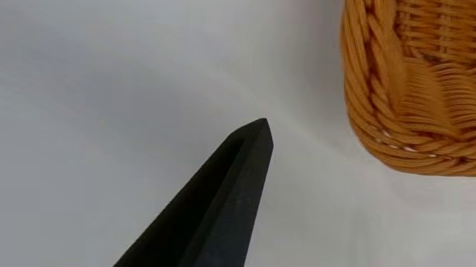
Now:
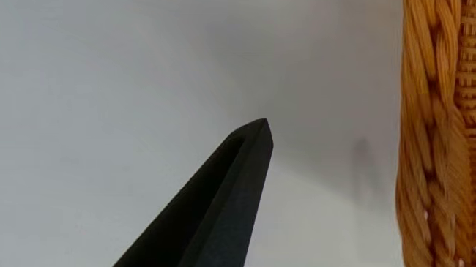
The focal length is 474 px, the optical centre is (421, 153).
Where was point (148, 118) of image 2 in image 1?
[122, 21]
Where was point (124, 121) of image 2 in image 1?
[99, 20]
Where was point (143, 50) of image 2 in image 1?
out of view
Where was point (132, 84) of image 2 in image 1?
out of view
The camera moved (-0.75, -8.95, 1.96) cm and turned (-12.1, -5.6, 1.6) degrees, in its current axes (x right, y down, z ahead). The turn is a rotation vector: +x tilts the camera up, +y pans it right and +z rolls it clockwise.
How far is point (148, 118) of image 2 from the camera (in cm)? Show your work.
Match in image 1: (122, 21)
Lens distortion: small
With the camera's turn undone = (122, 21) rotated by (12.1, 5.6, -1.6) degrees = (157, -76)
Parallax in y = -76 - 118 = -194 px
Pixels from centre = -76 - 153 = -229 px
Depth = (focal length * move down - pixels from centre * move ahead) / parallax = (474 * (-8.95) - (-229) * 1.96) / (-194) = (-4242.3 - (-448.84)) / (-194) = -3793.46 / (-194) = 19.6 cm
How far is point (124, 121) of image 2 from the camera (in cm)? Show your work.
Match in image 1: (99, 20)
Lens distortion: small
With the camera's turn undone = (99, 20) rotated by (12.1, 5.6, -1.6) degrees = (135, -75)
Parallax in y = -75 - 121 = -196 px
Pixels from centre = -75 - 153 = -228 px
Depth = (focal length * move down - pixels from centre * move ahead) / parallax = (474 * (-8.95) - (-228) * 1.96) / (-196) = (-4242.3 - (-446.88)) / (-196) = -3795.42 / (-196) = 19.4 cm
